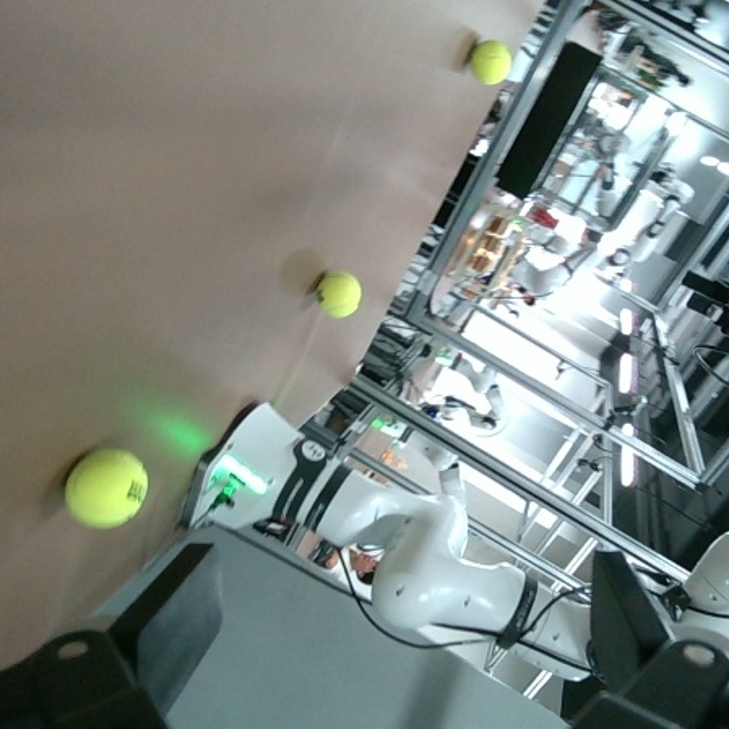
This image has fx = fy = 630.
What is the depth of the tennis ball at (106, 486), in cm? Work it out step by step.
True span ≈ 7.0 cm
Opposite edges: (106, 450), (106, 528)
Apparent span = 528 − 450 = 78 px
Distance from the camera = focal length × true span ÷ apparent span = 630 × 7.0 ÷ 78 = 56.5 cm
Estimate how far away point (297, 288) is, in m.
0.867
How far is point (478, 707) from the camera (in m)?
1.019
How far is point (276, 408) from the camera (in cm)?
110.0
